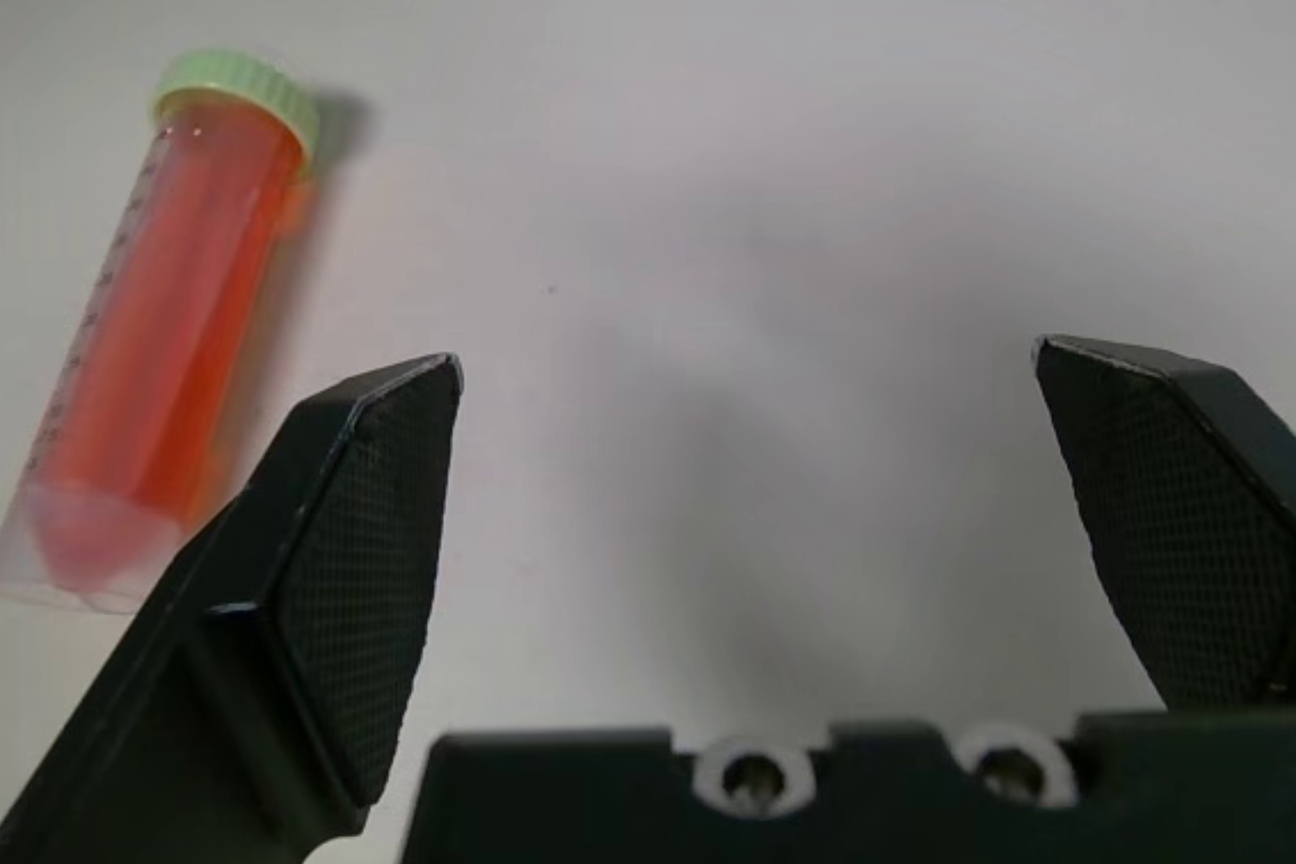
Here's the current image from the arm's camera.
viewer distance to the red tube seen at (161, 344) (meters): 0.17
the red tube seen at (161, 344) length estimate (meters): 0.11
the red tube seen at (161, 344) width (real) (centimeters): 3
